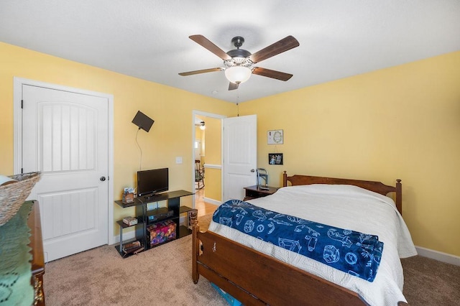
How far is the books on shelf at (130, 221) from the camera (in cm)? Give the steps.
Opposite edges: (122, 220), (137, 220)
Physical span: about 21.3 cm
Apparent span = 137 - 122 = 15 px
Focal length: about 200 px
Distance = focal length * physical span / apparent span = 200 * 21.3 / 15 = 284.0 cm
